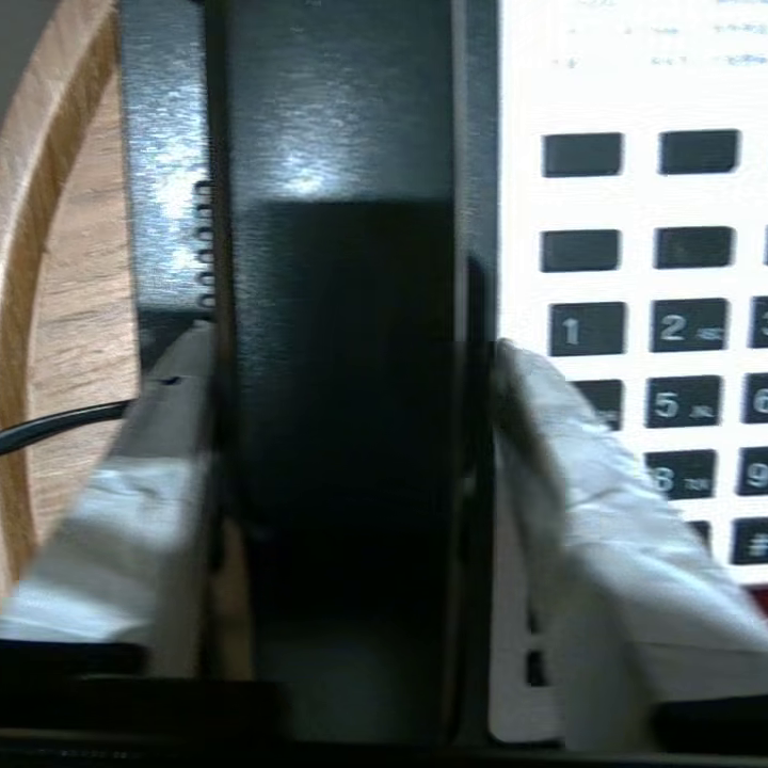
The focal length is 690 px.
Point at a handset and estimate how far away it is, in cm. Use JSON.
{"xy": [346, 214], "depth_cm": 7.9}
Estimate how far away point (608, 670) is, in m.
0.06
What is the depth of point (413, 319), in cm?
8.1
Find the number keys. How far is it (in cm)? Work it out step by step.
Location: (687, 324)
Edges: (652, 325), (726, 325)
Apparent span = 726 - 652 = 74 px
Real span ≈ 1.5 cm
Depth = focal length · real span / apparent span = 690 · 1.5 / 74 = 14.0 cm
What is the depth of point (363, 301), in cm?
8.1
